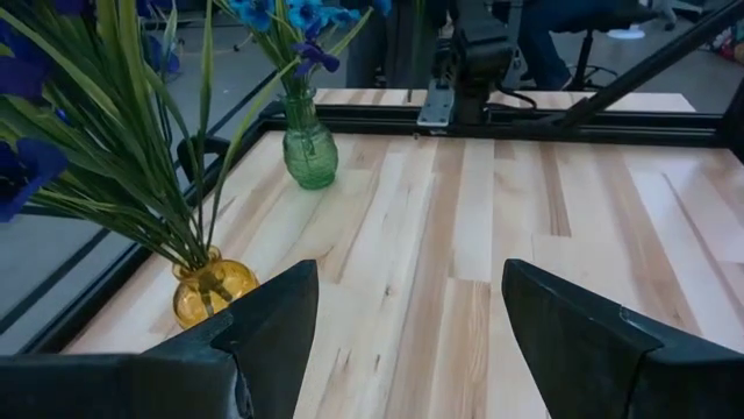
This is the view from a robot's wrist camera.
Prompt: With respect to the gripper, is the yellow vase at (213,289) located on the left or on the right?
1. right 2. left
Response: 2. left

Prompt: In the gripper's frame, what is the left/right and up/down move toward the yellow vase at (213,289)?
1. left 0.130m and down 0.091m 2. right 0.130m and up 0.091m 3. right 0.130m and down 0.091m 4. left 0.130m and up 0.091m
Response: 1. left 0.130m and down 0.091m

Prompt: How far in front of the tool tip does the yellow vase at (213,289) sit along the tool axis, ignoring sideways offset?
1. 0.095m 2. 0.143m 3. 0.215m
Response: 2. 0.143m

